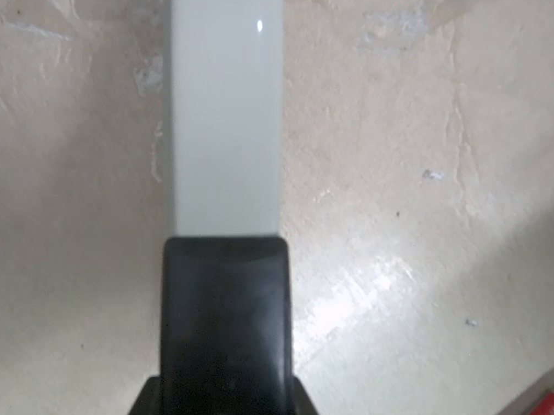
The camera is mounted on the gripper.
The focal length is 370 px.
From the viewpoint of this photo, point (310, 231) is one hundred twenty-eight millimetres away.
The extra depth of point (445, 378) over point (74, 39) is forty-eight millimetres.
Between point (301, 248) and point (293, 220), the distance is ten millimetres.
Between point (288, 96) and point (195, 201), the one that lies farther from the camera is point (288, 96).
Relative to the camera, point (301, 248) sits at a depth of one hundred twenty-nine millimetres.
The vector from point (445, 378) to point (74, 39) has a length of one hundred sixty-eight millimetres.
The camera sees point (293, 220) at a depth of one hundred twenty-six millimetres.
